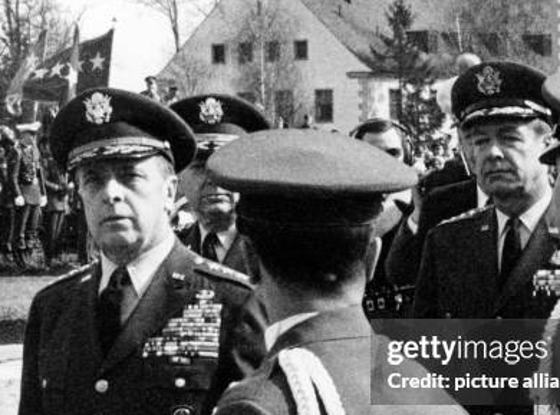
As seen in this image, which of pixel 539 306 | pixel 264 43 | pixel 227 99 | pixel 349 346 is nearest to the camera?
pixel 349 346

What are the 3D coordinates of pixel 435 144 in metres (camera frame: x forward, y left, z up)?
(28.38, -3.11, 1.26)

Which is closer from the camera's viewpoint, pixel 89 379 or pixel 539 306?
pixel 89 379

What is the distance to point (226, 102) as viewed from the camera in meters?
5.75

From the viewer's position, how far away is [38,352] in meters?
3.79

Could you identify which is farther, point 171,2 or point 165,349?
point 171,2

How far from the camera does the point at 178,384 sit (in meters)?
3.56

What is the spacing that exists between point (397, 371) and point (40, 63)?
18.9m

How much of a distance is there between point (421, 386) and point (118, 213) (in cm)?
148

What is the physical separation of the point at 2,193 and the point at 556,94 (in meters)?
17.8

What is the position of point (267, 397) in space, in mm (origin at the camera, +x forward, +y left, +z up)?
(2318, 20, -311)

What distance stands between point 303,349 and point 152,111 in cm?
166

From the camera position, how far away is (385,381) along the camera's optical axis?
7.99 ft

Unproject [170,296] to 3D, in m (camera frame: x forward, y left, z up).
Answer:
(3.70, 0.29, -0.23)

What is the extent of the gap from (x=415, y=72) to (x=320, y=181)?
5839 centimetres

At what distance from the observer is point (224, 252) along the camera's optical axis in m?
5.32

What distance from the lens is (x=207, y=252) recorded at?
5.39 metres

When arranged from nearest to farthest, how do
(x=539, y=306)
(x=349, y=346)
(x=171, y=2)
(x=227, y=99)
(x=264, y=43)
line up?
1. (x=349, y=346)
2. (x=539, y=306)
3. (x=227, y=99)
4. (x=171, y=2)
5. (x=264, y=43)

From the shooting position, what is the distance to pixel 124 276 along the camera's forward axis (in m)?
3.79

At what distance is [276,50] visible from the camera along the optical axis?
211 ft

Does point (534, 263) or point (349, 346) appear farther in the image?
point (534, 263)

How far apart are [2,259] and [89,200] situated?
1712 cm

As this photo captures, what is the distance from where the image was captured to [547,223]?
14.8 feet
